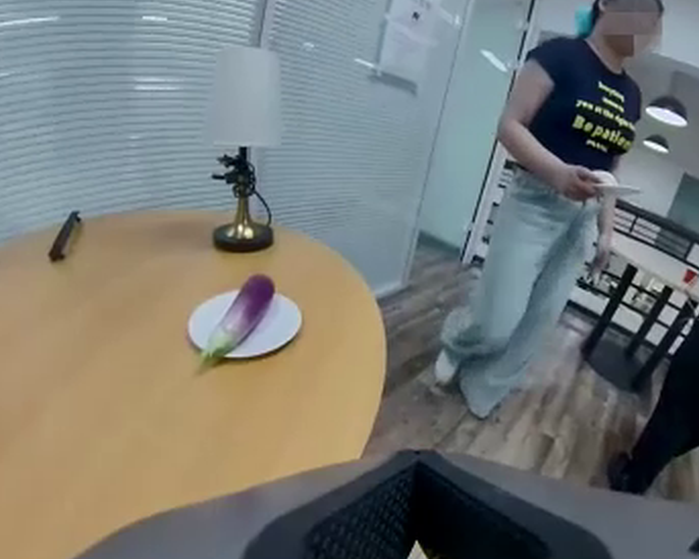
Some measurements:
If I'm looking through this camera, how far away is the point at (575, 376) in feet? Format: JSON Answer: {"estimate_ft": 4.8}
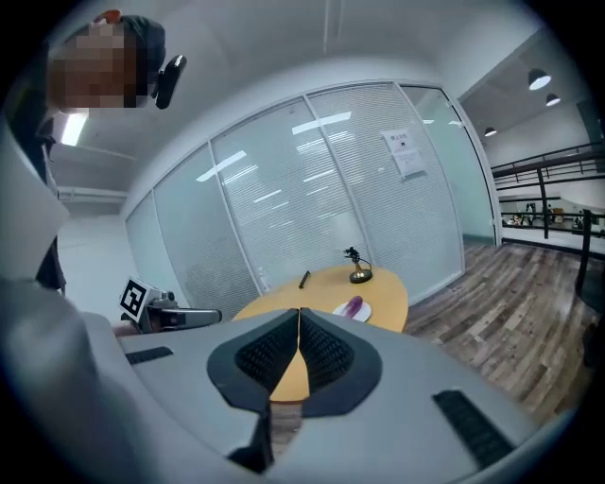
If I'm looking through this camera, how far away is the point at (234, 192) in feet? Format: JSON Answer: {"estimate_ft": 4.2}
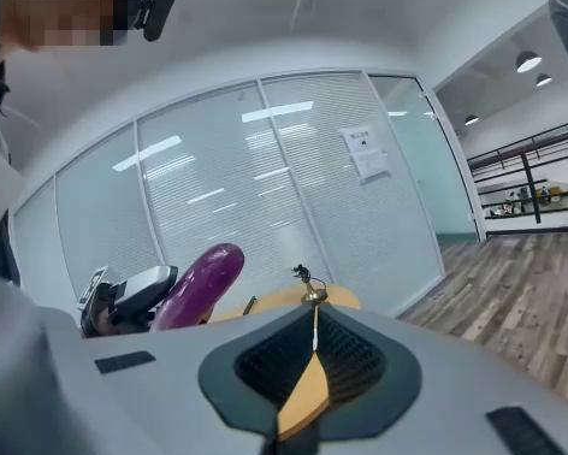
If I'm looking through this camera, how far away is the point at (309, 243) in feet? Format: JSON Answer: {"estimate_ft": 4.4}
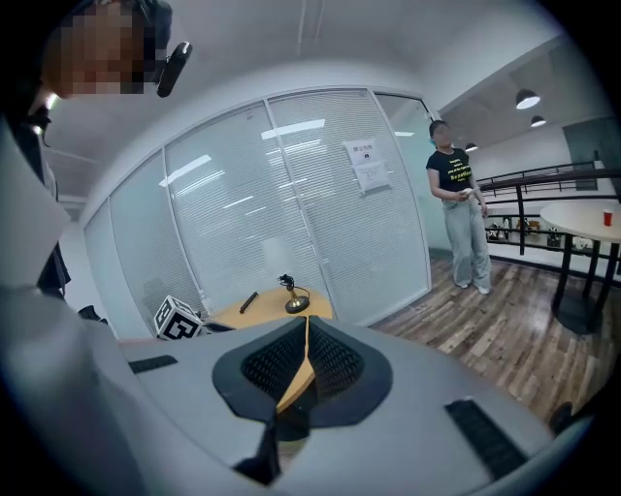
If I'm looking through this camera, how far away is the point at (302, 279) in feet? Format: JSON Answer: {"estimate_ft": 4.0}
